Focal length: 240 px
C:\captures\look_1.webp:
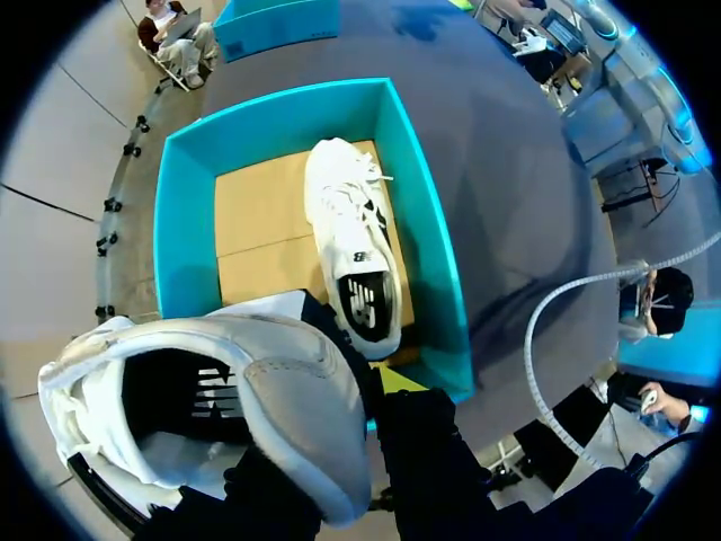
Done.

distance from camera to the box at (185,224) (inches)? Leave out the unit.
9.7
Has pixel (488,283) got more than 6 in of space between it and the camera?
yes
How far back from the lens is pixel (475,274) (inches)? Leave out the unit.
13.7
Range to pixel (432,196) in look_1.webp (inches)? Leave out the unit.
8.1
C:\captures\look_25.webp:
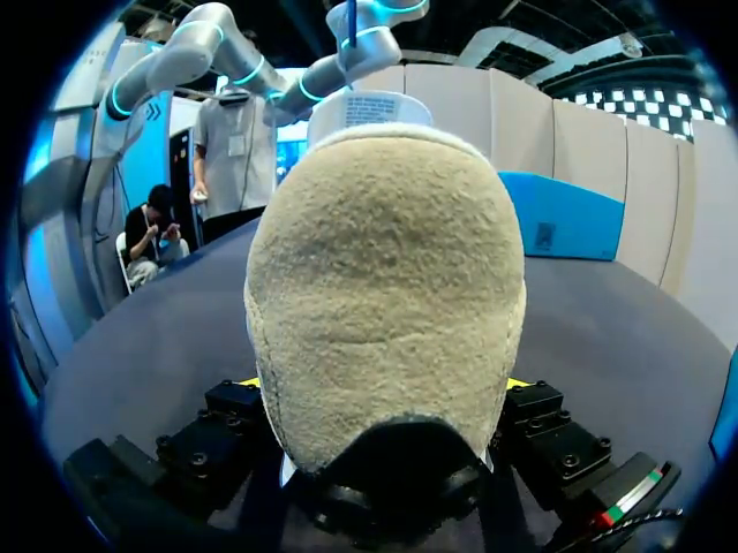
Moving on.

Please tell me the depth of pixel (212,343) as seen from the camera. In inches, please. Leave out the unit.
6.2
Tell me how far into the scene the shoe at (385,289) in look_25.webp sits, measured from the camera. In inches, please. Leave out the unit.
2.1
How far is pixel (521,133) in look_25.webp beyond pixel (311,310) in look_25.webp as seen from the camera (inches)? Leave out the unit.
55.7
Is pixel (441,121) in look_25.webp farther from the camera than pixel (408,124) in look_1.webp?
yes
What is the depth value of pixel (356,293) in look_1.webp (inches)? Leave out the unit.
11.3
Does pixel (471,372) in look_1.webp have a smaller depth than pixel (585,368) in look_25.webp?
no
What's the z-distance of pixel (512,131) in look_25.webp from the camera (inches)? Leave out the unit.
57.3
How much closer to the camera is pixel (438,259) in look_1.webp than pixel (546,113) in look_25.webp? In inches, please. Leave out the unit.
46.8
